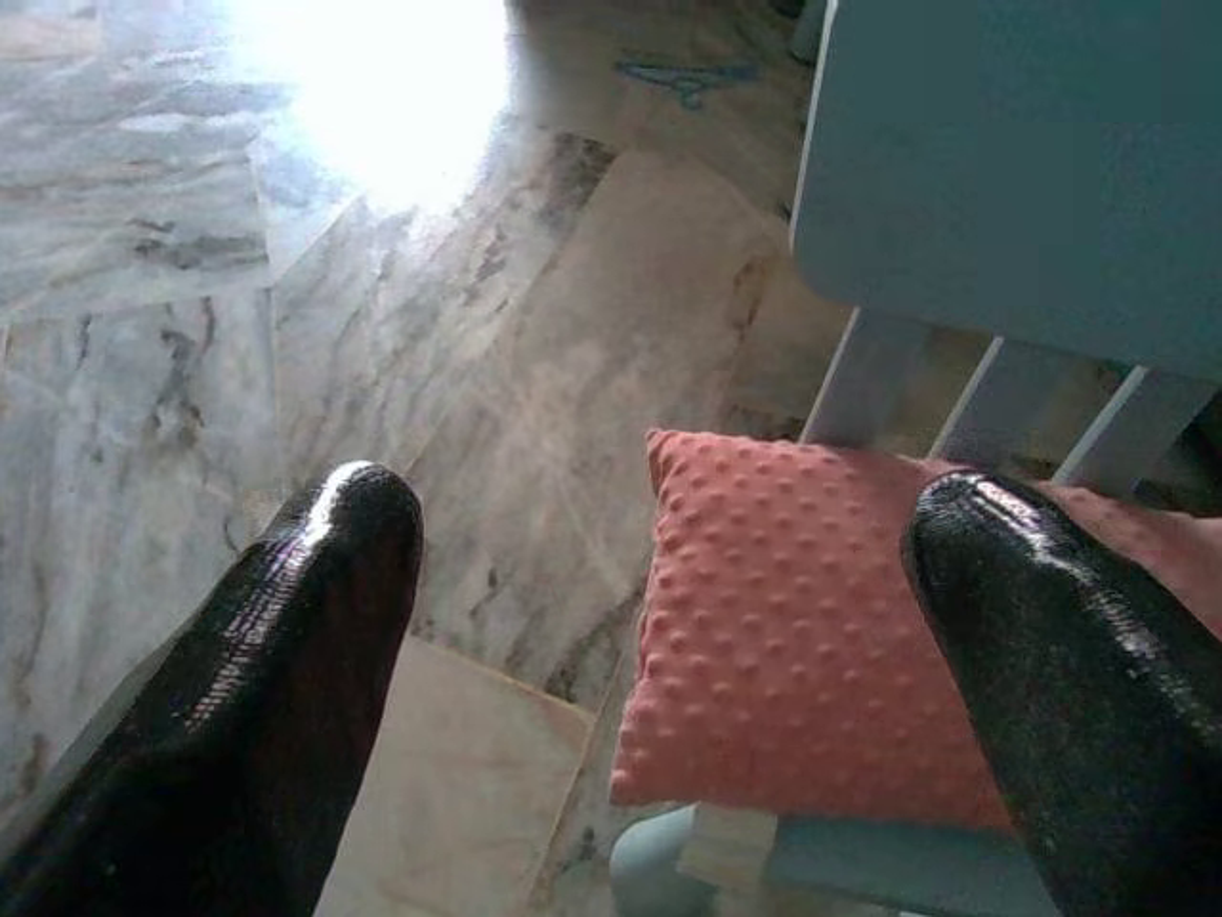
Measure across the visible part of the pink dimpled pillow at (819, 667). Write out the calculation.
Physical size ≈ 22.9 cm
Edges: (810, 812), (834, 450)
Apparent size = √((834 − 810)² + (812 − 450)²) = 363 px
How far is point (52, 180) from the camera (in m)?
1.13
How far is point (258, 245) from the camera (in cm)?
110.1
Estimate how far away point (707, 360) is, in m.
1.06
